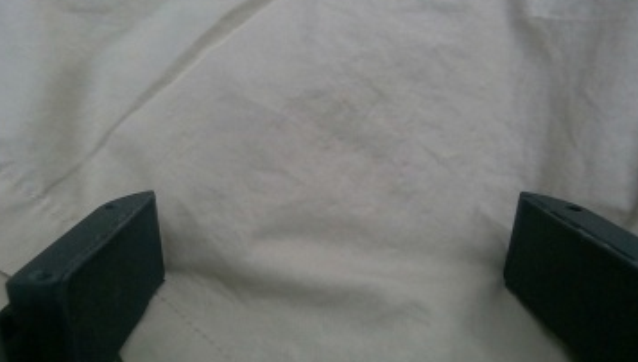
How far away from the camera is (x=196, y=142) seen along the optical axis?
0.372 ft

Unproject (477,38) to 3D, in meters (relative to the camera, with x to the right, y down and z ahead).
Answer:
(0.056, -0.051, 0.142)

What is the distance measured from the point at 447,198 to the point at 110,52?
0.125 meters

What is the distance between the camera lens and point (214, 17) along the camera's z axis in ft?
0.482

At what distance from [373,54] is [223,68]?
5.1cm

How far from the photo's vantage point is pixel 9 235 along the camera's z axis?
0.097m

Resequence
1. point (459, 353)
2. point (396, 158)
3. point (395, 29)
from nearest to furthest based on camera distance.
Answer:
point (459, 353)
point (396, 158)
point (395, 29)

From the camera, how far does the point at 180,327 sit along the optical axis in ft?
0.299

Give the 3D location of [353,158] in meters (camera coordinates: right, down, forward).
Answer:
(0.010, -0.007, 0.115)

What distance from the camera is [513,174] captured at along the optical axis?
4.44 inches

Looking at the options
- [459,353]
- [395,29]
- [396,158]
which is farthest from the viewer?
[395,29]

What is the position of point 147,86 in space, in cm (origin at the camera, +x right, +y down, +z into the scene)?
(-5.7, -3.1, 12.8)

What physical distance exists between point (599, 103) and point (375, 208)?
80 millimetres

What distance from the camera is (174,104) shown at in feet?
0.391

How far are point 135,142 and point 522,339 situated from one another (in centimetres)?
11.4

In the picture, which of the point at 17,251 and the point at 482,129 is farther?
the point at 482,129

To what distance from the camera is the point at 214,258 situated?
3.83 inches

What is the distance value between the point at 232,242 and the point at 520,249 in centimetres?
6.7

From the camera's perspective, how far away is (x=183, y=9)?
0.493 feet

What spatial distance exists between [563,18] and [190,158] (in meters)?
0.138

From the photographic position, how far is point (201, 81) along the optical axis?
0.408 ft

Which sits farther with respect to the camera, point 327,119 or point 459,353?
point 327,119
